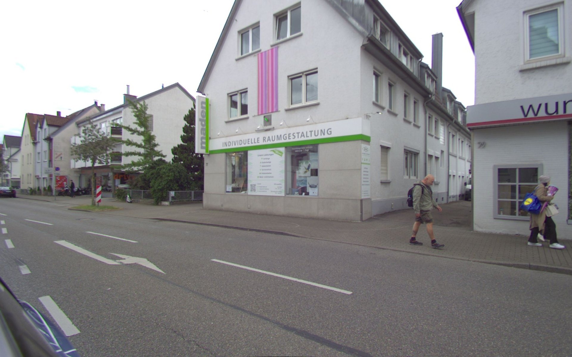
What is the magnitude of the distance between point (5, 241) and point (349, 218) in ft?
34.5

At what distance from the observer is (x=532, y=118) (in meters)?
7.54

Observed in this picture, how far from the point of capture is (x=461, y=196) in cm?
2777

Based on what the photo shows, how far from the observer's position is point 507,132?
27.2ft

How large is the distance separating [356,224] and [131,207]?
609 inches

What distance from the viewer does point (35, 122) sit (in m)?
46.2

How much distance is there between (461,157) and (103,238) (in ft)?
96.0

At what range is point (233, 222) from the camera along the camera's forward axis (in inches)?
469

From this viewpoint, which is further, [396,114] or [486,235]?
[396,114]

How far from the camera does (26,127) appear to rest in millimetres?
46628

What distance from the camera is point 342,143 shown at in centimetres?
1151

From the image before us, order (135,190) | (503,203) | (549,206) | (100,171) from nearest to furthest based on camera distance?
(549,206) < (503,203) < (135,190) < (100,171)

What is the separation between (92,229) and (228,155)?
7.51m

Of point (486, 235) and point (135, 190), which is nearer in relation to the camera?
point (486, 235)

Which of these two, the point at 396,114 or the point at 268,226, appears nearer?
the point at 268,226

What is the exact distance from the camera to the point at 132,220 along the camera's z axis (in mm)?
13651

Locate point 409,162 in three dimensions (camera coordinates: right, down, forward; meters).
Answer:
(6.96, -0.80, 16.17)

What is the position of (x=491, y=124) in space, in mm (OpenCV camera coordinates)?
(5745, -1415, 8130)

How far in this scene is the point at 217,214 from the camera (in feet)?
48.2

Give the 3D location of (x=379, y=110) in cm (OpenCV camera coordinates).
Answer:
(410, -272, 1248)

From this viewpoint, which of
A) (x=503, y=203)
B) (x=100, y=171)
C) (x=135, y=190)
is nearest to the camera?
(x=503, y=203)

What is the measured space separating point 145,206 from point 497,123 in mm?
19865

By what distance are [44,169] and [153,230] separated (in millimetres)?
37099
